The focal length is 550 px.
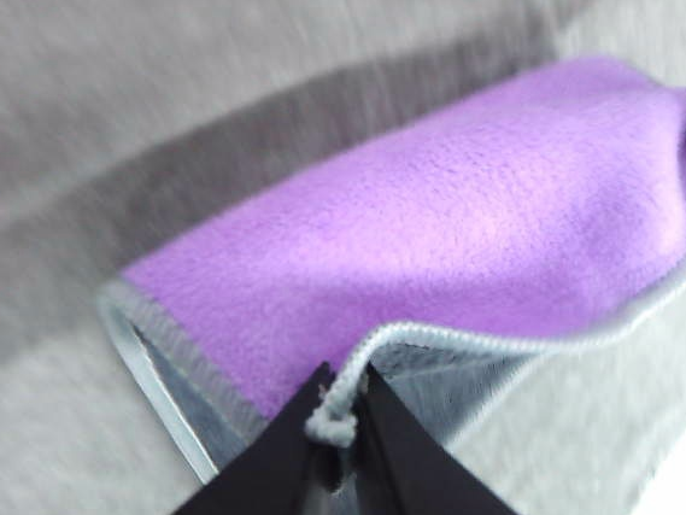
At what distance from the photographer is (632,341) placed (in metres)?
0.333

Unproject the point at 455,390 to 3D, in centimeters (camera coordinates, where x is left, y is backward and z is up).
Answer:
(-4.1, -20.1, -4.8)

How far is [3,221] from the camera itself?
0.450 feet

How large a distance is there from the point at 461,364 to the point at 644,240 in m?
0.088

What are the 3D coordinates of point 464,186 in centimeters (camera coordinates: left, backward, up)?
(-3.9, -17.7, 2.3)

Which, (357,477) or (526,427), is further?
(526,427)

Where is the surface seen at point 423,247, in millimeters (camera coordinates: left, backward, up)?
(-24, -165, 3)

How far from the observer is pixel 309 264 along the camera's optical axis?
148 millimetres

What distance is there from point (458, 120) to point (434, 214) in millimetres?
47

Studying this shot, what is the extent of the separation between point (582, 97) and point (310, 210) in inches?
5.21

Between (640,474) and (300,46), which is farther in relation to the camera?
(640,474)

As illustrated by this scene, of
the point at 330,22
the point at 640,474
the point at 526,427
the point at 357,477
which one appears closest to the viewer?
the point at 357,477

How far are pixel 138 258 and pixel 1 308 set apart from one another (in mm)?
35

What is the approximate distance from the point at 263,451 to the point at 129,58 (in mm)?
117

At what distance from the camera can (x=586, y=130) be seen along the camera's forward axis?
204 mm

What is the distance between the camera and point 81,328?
0.150 m

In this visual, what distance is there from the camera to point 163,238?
16.1 centimetres

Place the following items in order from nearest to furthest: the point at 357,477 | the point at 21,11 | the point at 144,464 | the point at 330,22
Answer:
the point at 357,477 < the point at 21,11 < the point at 144,464 < the point at 330,22

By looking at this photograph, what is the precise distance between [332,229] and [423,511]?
0.095 metres

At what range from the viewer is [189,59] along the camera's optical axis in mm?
160

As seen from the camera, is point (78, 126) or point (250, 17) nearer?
point (78, 126)

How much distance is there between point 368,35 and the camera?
197 mm

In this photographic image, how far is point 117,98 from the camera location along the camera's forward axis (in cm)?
15.0
